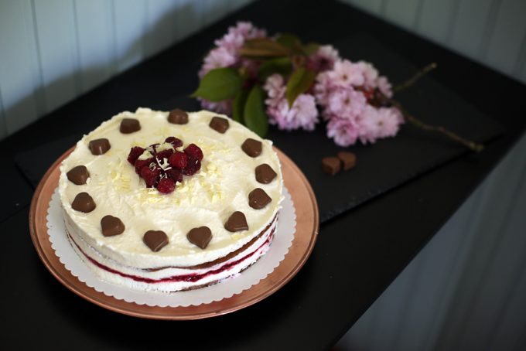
(1) Need depth of the pink cake plate @ 192,311 from the camera. Measure in cm. Format: JSON
Solution: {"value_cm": 110.6}
(2) How much distance lies between the pink cake plate @ 192,311 and the black slate board @ 370,158, point to point? Measure in cm. Format: JSON
Solution: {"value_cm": 40.9}
(3) Length of the black slate board @ 370,158? Measure in cm. Format: JSON
Solution: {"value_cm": 66.1}
(4) I'd like to know the width of the layered cake @ 170,199. Measure in cm. Format: JSON
Solution: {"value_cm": 24.4}
